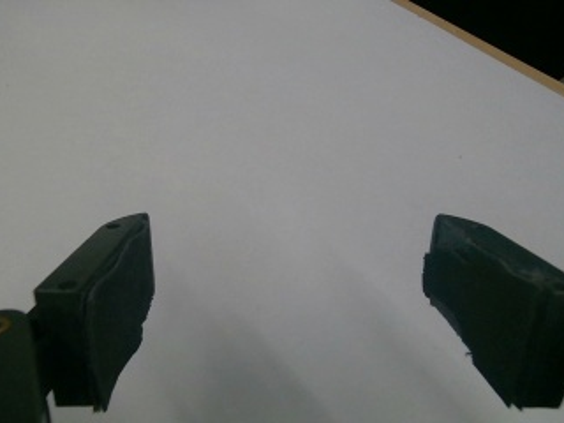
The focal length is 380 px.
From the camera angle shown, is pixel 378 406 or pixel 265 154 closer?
pixel 378 406

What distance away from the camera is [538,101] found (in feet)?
1.07

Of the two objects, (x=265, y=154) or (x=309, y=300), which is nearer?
(x=309, y=300)

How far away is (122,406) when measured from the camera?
0.11 metres

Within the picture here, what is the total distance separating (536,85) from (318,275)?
0.31m

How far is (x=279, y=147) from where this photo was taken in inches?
8.18

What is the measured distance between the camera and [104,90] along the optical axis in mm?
204

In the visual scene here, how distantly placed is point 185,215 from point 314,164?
0.08 meters

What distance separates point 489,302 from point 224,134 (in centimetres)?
15.7

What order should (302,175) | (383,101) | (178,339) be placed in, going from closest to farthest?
(178,339) → (302,175) → (383,101)

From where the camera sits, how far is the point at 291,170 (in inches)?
7.79

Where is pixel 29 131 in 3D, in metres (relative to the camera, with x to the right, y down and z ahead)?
(-0.119, -0.038, 0.171)

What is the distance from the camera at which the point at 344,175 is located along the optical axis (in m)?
0.20

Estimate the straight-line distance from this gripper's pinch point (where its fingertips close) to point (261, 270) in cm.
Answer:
4.5

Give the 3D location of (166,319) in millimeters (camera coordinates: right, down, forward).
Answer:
(-41, 38, 131)

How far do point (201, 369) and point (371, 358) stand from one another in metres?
0.06

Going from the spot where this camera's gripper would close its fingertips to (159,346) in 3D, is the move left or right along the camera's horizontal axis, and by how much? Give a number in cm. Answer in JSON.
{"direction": "left", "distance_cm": 4.2}

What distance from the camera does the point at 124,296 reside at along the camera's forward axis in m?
0.07

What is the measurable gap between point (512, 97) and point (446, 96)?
0.07 metres

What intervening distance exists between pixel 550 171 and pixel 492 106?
0.07 metres

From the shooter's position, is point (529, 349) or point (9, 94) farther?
point (9, 94)

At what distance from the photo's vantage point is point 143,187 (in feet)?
0.55

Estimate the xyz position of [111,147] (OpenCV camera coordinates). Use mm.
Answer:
(-81, -31, 178)

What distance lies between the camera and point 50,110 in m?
0.18

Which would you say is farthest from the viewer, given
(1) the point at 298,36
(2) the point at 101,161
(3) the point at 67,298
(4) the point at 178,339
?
(1) the point at 298,36

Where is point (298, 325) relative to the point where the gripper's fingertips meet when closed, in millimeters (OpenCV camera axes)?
(5, 34, 30)

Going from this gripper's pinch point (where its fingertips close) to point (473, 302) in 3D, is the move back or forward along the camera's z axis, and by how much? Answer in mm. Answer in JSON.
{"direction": "back", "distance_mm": 31}
